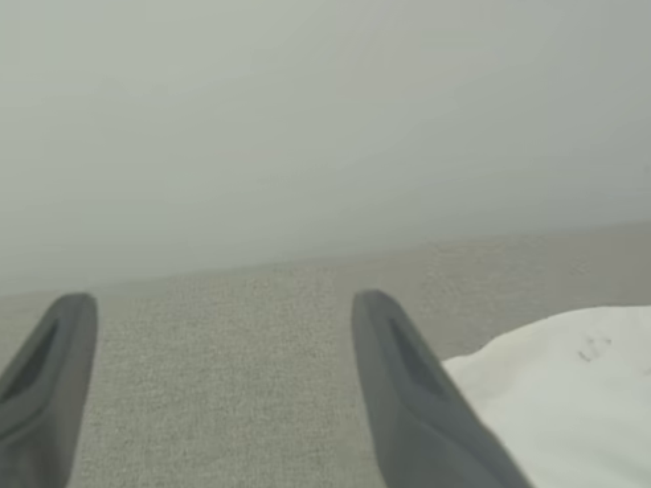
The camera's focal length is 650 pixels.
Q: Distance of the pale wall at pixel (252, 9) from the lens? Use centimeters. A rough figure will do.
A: about 49 centimeters
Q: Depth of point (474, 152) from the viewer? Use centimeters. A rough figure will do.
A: about 57 centimeters
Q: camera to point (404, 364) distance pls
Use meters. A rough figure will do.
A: about 0.09 meters
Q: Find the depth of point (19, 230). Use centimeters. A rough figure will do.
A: about 55 centimeters
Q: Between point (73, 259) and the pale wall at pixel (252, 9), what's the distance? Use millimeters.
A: about 268 millimeters
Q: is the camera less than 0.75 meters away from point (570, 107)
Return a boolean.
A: true
